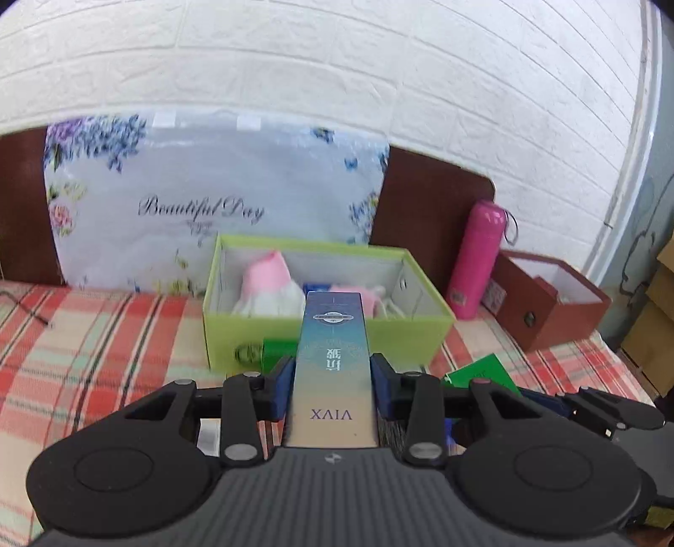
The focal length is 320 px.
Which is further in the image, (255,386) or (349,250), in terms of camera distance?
(349,250)

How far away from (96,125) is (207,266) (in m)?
0.26

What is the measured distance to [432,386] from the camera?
0.292ft

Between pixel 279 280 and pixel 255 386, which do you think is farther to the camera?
pixel 279 280

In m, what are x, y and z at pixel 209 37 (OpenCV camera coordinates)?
(-0.150, -0.303, 0.272)

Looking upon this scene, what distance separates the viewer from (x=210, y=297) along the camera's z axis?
0.970 ft

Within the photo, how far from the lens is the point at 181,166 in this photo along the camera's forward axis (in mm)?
337

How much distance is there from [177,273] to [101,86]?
0.970ft

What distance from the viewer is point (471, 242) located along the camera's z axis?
17.89 inches

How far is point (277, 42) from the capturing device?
0.30m

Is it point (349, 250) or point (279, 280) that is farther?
point (349, 250)

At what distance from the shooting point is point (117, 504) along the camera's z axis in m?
0.04

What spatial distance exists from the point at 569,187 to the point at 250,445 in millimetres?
746

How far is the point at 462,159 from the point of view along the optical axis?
1.440ft

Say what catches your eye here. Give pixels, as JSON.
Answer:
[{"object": "long blue box", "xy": [333, 362]}]

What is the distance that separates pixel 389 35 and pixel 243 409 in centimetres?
44.7

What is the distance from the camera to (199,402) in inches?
3.39

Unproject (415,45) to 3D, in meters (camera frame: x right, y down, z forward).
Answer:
(0.115, -0.329, 0.326)
